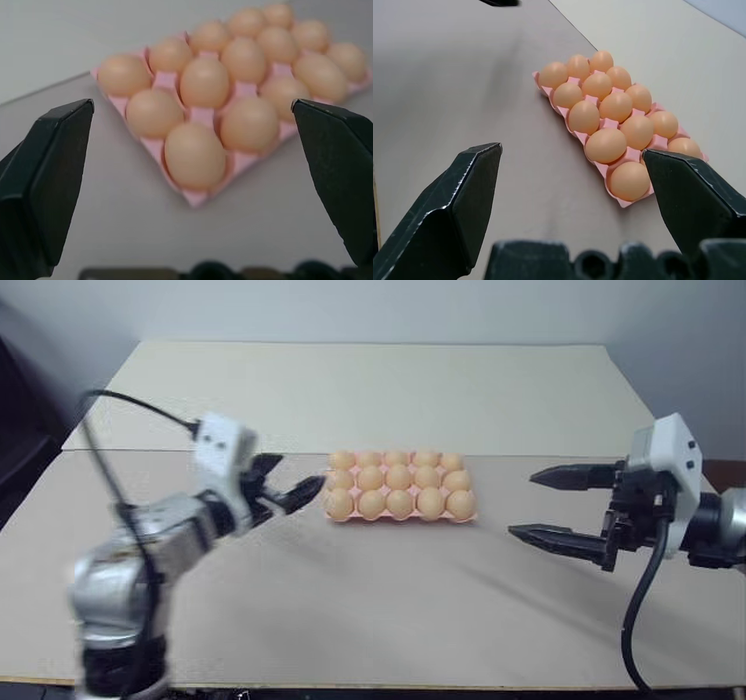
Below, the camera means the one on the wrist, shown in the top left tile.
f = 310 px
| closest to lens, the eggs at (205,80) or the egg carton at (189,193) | The egg carton |
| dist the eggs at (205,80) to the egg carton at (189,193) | 8.4 cm |
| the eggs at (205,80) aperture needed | 3.9 cm |
